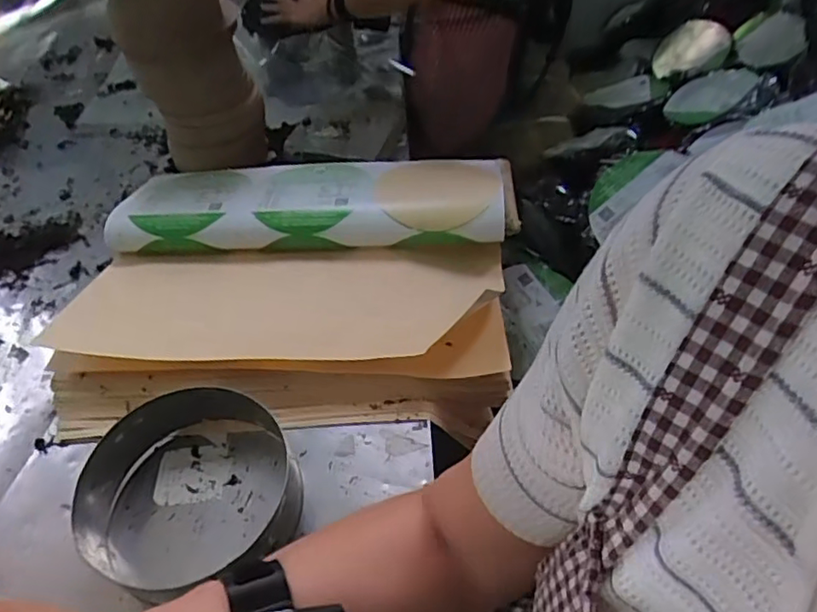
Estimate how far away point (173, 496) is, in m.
0.512
